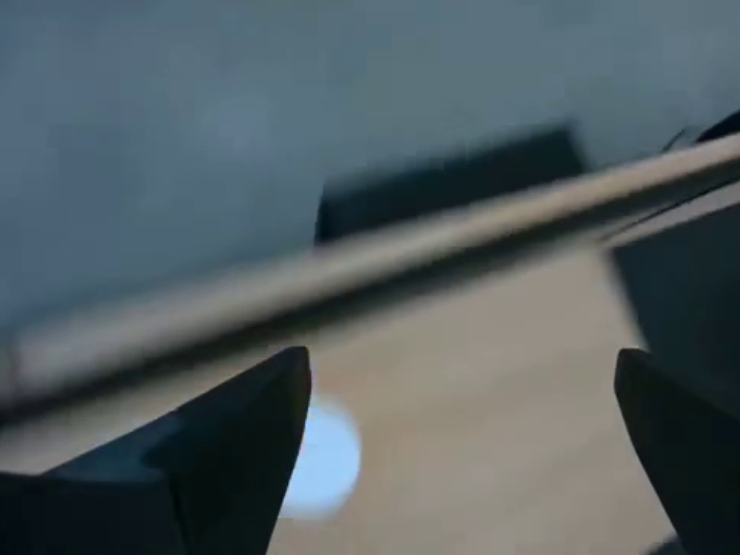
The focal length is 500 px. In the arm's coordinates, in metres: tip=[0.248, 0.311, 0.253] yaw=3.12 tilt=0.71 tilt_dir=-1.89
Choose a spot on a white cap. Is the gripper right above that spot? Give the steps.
White cap: at (321, 457)
Going straight down, the gripper lands at: (356, 420)
Error right in the picture ≈ -0.023 m
Error up in the picture ≈ -0.019 m
Picture right, in the arm's axes = (cos(yaw), sin(yaw)) = (cos(3.12), sin(3.12)) = (-1.000, 0.022)
Picture up, in the arm's axes = (-sin(yaw), cos(yaw)) = (-0.022, -1.000)
Move = error right × picture right + error up × picture up = -0.023 × (-1.000, 0.022) + (-0.019) × (-0.022, -1.000) = (0.023, 0.018) m
New position = tip + move = (0.248, 0.311) + (0.023, 0.018) = (0.271, 0.329) m
Length of the move = √(0.023² + 0.018²) = 0.029 m
Lined up (within 0.02 m)? 0.029 ≥ 0.02, so no
